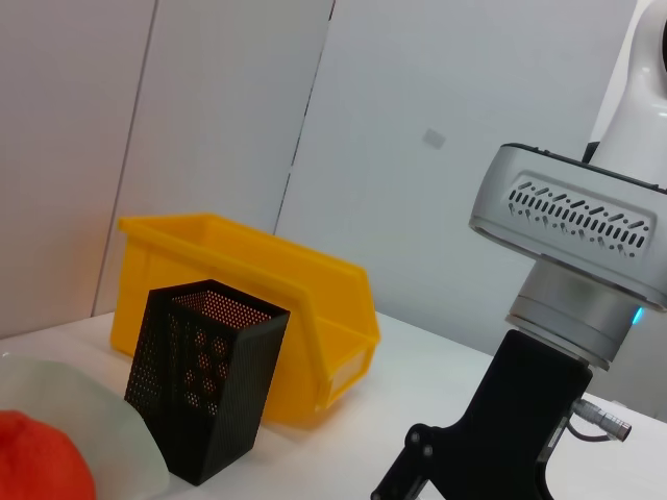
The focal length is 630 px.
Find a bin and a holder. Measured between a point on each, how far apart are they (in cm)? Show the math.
Bin: pixel (314, 314), depth ≈ 48.8 cm
Holder: pixel (203, 380), depth ≈ 40.0 cm
Difference in the image plane ≈ 7.5 cm
Depth difference = 48.8 − 40.0 = 8.8 cm
Total distance = √(difference in the image plane² + depth difference²) = √(7.5² + 8.8²) = 11.6 cm
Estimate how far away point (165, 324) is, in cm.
40.7
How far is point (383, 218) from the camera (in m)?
0.97
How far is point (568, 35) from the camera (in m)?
0.86
